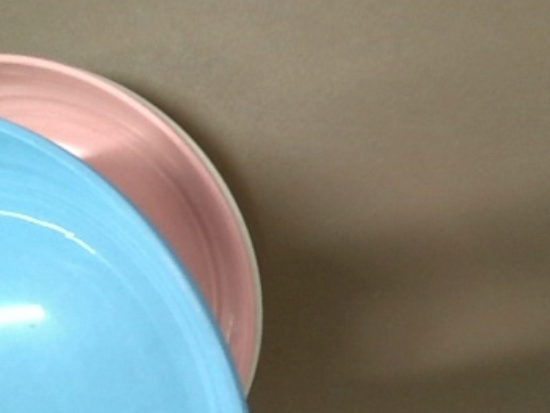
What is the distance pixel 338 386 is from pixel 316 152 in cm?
10.4

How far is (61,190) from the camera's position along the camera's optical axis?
18.6 cm

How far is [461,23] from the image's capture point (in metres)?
0.249

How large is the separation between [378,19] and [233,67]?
0.062 meters

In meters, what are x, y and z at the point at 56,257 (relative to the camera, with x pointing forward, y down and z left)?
(0.194, 0.016, 0.068)

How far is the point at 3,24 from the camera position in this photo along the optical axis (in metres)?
0.280

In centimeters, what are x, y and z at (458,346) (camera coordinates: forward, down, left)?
(25.9, 6.1, -7.9)

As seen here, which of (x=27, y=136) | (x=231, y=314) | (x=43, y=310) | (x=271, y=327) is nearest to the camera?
(x=27, y=136)

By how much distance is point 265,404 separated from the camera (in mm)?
275

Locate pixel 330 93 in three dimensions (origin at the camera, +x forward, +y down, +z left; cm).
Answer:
(26.0, -4.6, -2.3)

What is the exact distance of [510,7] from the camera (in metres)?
0.246

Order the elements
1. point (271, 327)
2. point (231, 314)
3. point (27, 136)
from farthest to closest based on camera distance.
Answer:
point (271, 327), point (231, 314), point (27, 136)

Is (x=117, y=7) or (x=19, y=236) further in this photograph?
(x=117, y=7)

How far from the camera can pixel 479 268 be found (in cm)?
25.5

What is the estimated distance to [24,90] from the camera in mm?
256

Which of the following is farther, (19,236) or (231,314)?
(231,314)

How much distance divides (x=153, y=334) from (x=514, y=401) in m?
0.163

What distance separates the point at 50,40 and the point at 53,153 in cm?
12.5

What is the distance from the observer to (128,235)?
178 millimetres

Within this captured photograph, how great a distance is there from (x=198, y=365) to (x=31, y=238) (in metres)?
0.067

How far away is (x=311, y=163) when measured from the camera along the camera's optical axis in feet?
0.864

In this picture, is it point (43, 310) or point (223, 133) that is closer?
point (43, 310)

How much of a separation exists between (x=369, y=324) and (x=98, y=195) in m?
0.139
